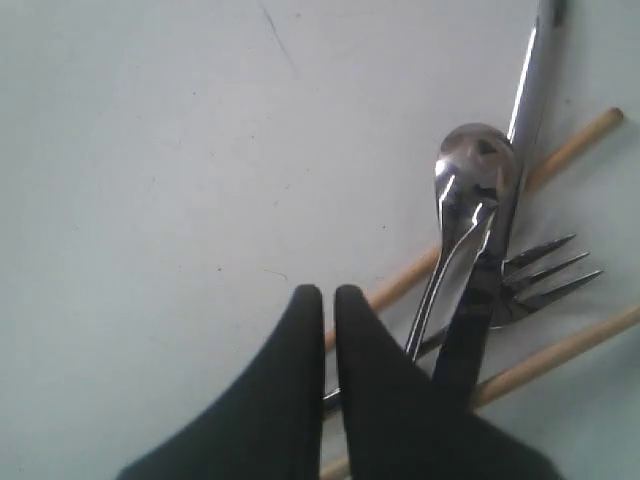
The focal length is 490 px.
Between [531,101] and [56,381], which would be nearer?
[531,101]

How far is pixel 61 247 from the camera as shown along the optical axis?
256 millimetres

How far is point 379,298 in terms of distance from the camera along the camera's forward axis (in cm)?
21.6

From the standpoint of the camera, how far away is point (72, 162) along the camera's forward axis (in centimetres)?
25.5

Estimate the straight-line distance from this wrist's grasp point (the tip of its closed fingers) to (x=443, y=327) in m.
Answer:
0.106

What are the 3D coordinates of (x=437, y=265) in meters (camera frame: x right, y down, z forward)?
(0.050, 0.020, 0.208)

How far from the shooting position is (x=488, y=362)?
0.210 m

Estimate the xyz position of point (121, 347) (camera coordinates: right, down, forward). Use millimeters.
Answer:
(-99, 64, 249)

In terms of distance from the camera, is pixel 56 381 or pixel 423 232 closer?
pixel 423 232

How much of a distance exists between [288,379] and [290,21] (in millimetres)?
187

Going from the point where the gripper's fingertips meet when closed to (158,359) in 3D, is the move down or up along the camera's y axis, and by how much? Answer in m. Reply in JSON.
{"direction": "down", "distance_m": 0.037}

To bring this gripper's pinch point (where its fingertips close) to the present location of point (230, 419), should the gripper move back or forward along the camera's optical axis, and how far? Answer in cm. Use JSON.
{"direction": "back", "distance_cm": 4.7}

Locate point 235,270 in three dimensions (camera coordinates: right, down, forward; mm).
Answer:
(-40, 25, 235)

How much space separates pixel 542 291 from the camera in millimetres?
204

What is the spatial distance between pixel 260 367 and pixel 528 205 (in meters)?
0.157

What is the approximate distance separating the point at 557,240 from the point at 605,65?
0.242 feet

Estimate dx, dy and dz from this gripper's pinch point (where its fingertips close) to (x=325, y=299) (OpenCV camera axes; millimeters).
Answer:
(4, 5, 104)

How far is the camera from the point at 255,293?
0.232 metres

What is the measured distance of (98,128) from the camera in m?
0.252

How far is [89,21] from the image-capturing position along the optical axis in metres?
0.253

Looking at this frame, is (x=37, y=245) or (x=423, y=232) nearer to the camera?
(x=423, y=232)

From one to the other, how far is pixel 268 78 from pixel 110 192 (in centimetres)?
9.9

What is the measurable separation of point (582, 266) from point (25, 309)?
0.883 feet

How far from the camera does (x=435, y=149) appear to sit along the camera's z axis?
21.5 centimetres

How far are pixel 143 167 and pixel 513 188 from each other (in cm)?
17.2
